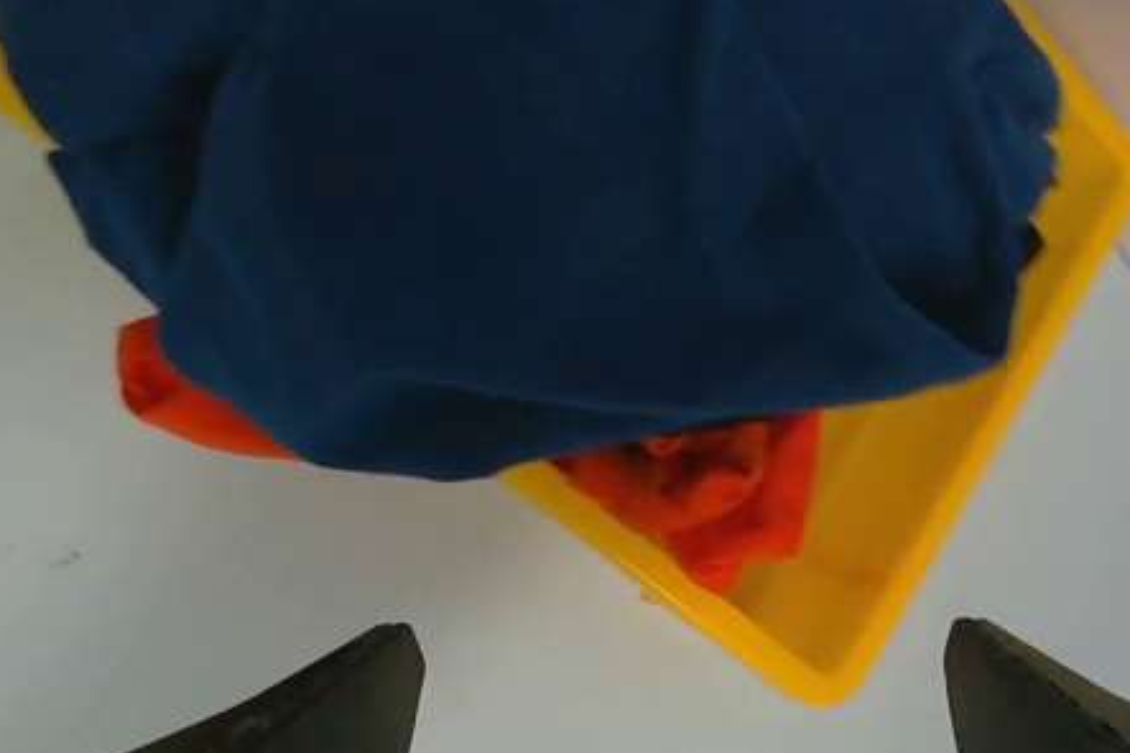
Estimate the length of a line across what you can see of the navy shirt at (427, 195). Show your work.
Physical size ≈ 22.2 cm
Edge pixels: (67, 195), (1044, 195)
Apparent size = 1044 - 67 = 977 px
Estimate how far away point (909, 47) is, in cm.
21.1
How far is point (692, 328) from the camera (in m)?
0.205
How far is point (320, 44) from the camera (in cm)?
17.6
